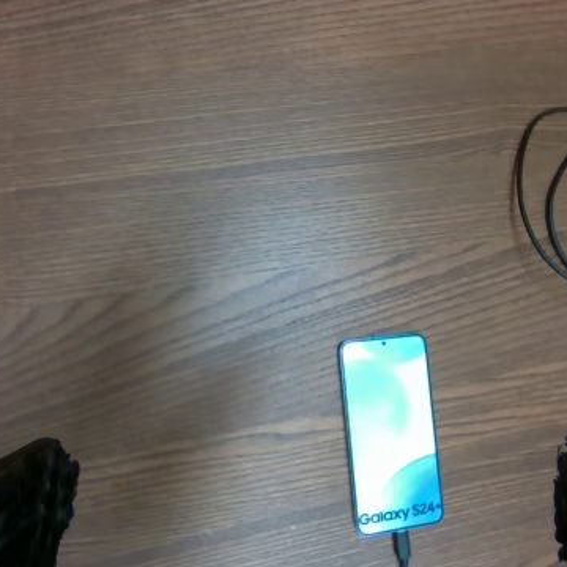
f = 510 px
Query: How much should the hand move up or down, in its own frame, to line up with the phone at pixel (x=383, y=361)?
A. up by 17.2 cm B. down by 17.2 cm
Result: B
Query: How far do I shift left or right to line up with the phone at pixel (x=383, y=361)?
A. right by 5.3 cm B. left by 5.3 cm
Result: A
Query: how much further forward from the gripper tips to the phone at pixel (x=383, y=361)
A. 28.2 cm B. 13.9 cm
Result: A
